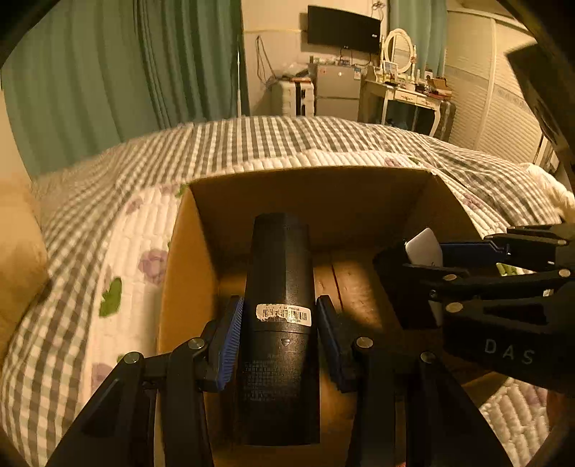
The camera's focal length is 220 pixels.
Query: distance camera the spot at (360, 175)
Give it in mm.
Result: 161
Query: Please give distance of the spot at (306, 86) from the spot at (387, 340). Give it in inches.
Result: 70.8
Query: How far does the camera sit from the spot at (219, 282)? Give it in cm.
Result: 21.4
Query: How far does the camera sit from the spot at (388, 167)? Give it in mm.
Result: 160
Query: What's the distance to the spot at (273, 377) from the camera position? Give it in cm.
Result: 8.5
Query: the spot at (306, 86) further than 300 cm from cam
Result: no
